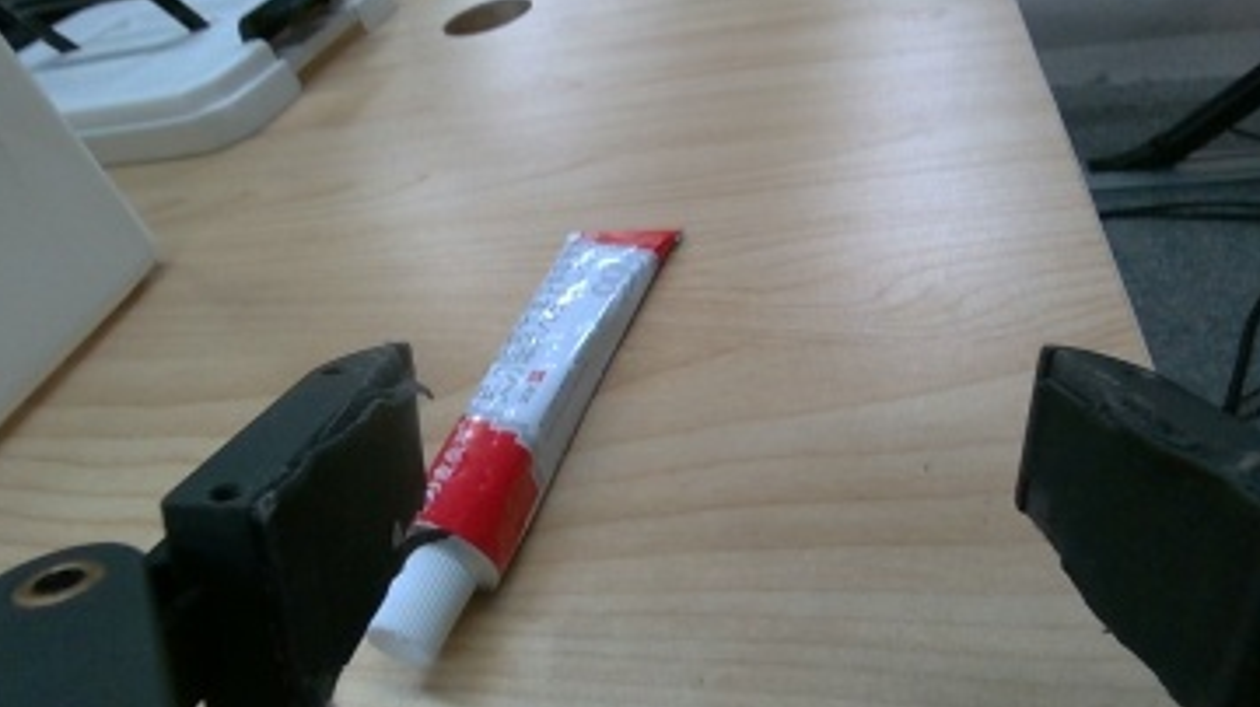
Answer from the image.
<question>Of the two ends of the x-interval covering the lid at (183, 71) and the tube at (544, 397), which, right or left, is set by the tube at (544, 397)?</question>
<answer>right</answer>
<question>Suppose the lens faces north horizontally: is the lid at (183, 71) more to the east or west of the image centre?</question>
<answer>west</answer>
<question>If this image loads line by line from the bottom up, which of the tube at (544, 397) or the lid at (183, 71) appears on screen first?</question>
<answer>the tube</answer>
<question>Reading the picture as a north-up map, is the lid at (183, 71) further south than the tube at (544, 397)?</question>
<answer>no</answer>
